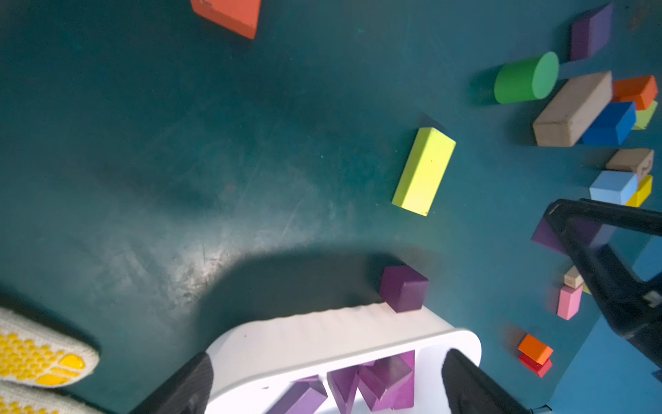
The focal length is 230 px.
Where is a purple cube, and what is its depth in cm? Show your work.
Position in the image: (403, 288)
Edges: (395, 312), (409, 266)
Apparent span = sqrt((409 - 395)^2 + (312 - 266)^2) = 48 px
True span ≈ 4.1 cm
Distance from the camera = focal length * true span / apparent span = 230 * 4.1 / 48 = 19.6 cm
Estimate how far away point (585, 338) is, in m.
0.507
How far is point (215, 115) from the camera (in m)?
0.134
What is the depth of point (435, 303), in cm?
26.6
